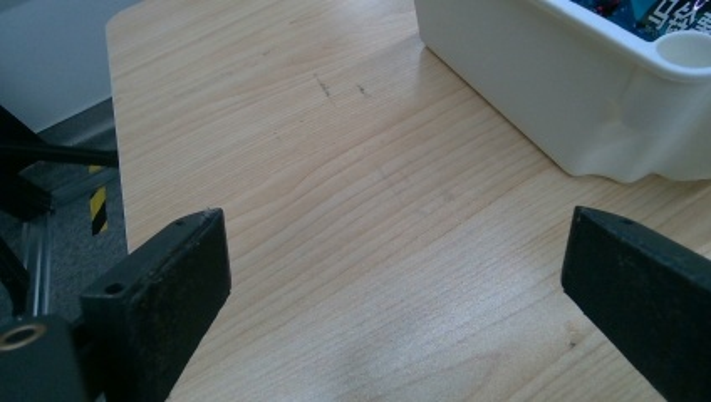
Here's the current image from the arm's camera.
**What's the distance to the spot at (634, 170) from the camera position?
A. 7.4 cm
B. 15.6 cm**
B.

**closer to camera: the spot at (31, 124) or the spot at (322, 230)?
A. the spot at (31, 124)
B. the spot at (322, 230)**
B.

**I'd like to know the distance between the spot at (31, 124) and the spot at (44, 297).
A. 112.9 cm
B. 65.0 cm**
B.

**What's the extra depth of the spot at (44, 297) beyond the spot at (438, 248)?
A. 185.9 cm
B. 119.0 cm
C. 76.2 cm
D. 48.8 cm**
C.

